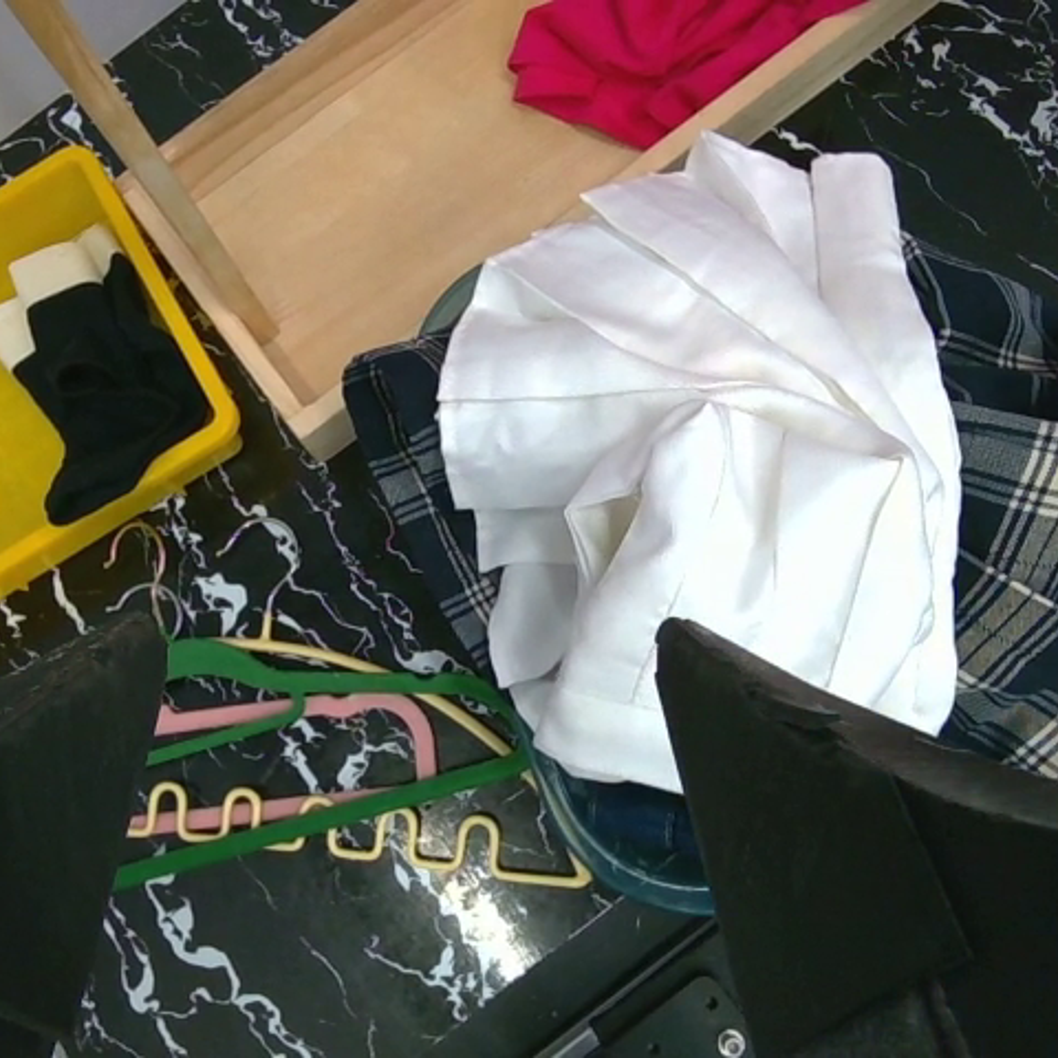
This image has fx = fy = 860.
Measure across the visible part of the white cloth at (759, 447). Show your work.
True size ≈ 21.5 cm
Opposite edges: (476, 513), (946, 404)
Size in pixels = √((946 - 476)² + (513 - 404)²) = 482 px
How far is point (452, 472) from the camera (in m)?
0.406
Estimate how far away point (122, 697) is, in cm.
12.8
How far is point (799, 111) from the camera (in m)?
0.570
